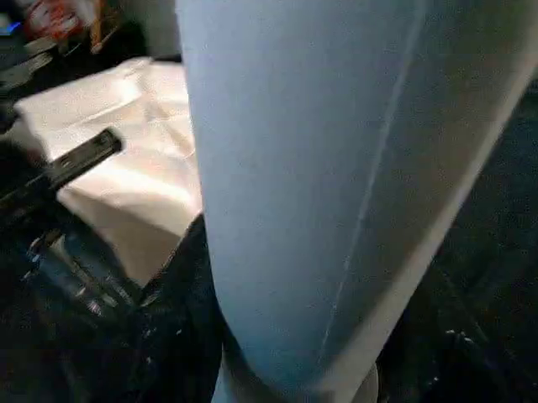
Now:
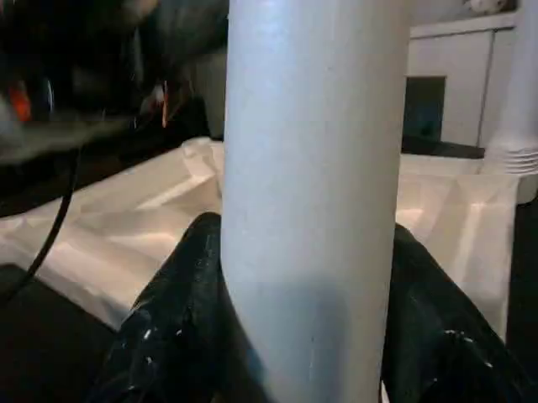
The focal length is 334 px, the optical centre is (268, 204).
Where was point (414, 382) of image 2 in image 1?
on the gripper
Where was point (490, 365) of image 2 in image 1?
on the gripper
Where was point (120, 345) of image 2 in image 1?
on the gripper
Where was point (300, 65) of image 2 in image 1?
out of view
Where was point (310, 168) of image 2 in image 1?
out of view
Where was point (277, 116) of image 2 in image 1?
out of view
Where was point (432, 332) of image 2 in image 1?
on the gripper
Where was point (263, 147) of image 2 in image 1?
out of view
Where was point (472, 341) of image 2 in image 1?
on the gripper
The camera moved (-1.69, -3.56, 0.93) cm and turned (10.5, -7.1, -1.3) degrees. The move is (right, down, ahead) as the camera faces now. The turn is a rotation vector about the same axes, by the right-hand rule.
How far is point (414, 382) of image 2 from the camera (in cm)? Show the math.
Match in image 1: it moves with the camera, so can't triangulate
Depth ≈ 6.7 cm
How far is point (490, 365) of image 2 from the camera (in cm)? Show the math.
Match in image 1: it moves with the camera, so can't triangulate
Depth ≈ 5.4 cm
